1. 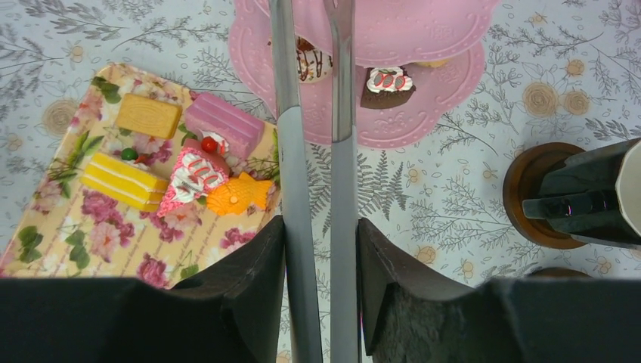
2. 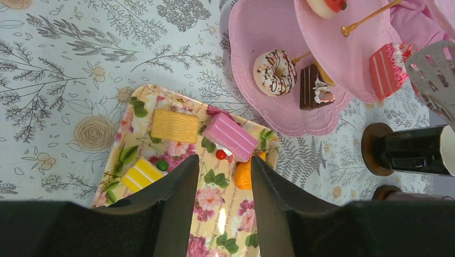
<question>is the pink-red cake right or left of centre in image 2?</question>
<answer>right</answer>
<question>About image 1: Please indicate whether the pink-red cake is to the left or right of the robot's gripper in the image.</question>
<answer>left</answer>
